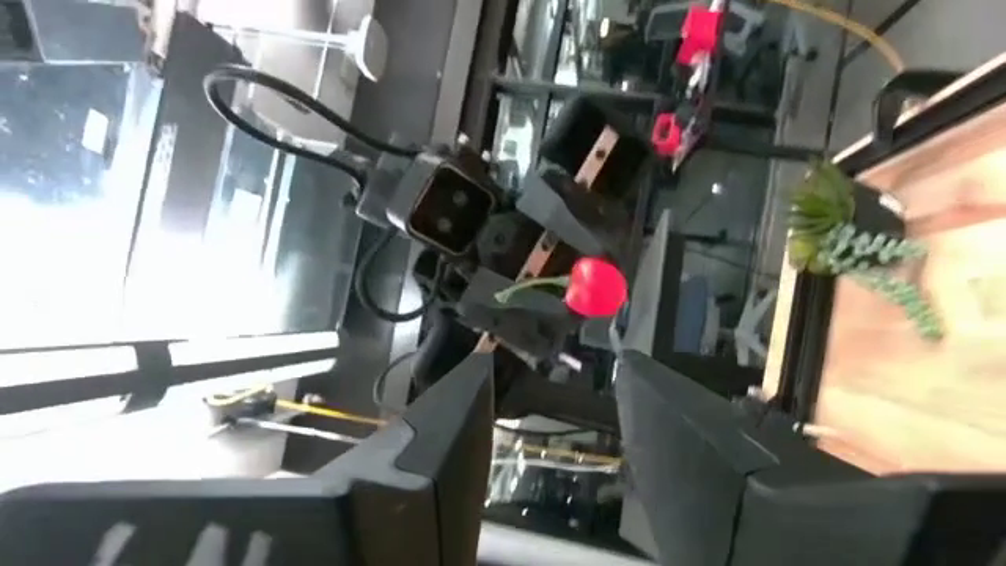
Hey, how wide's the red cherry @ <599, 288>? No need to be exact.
1 inch
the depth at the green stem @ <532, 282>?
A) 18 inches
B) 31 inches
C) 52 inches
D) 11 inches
D
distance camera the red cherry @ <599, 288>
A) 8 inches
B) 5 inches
A
